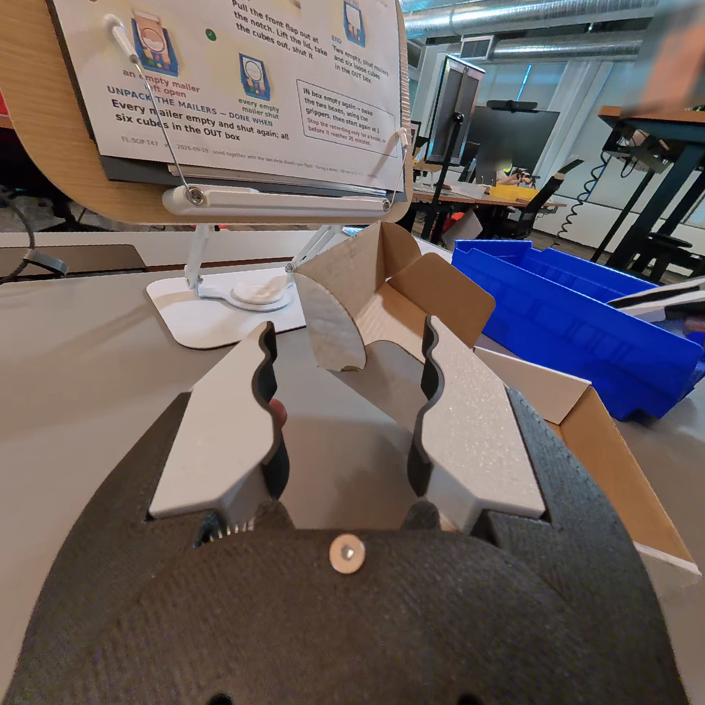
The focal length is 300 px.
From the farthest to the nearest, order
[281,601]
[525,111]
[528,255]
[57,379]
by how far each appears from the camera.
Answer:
[525,111], [528,255], [57,379], [281,601]

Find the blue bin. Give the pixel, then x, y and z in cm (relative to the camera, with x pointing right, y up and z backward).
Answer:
[572,324], at (24.1, 3.0, -32.4)

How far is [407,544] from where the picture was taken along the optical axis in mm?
51

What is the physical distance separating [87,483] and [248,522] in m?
0.173

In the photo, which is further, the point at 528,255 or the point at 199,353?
the point at 528,255

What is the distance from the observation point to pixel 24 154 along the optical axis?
1.257 meters

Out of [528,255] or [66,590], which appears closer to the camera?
[66,590]

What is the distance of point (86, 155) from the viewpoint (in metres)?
0.174

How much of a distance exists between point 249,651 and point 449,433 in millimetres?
57

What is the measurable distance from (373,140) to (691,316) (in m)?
0.368

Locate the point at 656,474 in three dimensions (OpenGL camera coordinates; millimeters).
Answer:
(267, -107, -260)

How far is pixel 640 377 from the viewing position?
0.940 feet

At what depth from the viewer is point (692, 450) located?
295 millimetres

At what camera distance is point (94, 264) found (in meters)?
0.388

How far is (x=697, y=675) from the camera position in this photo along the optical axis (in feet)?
0.493

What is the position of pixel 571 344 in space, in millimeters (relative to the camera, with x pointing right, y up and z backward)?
(245, 9, -331)

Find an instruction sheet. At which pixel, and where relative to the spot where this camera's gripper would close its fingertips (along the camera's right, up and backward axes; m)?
[236, 83], offset (-0.084, 0.179, -0.061)

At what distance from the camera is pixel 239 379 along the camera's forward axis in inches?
3.74

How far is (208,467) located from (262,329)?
65 millimetres
